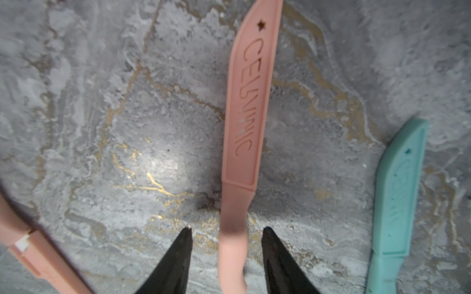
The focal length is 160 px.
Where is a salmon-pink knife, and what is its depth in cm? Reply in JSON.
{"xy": [254, 48], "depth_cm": 7.0}
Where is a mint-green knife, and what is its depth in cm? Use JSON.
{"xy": [399, 169], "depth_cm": 9.0}
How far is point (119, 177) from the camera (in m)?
0.095
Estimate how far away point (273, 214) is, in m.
0.105
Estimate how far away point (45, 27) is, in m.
0.070
